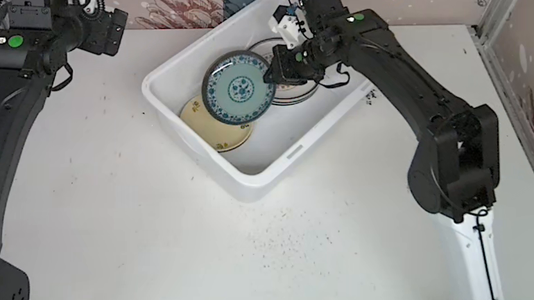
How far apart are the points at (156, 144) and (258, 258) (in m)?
0.307
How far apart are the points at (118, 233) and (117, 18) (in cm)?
41.6
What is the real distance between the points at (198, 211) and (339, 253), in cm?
26.3
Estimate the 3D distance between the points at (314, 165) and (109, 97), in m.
0.469
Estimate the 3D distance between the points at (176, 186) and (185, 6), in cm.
45.5
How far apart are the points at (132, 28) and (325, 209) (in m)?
0.643
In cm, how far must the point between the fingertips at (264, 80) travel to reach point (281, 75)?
11.4
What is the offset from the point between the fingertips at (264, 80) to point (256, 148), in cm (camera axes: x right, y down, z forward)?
-1.4, 13.8, 3.4
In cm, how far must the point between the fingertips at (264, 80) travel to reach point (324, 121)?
14.8
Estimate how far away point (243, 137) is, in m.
1.013
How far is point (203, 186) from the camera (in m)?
0.978
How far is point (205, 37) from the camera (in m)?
1.026
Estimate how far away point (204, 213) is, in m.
0.940
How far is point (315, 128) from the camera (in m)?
0.884
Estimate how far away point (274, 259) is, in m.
0.883
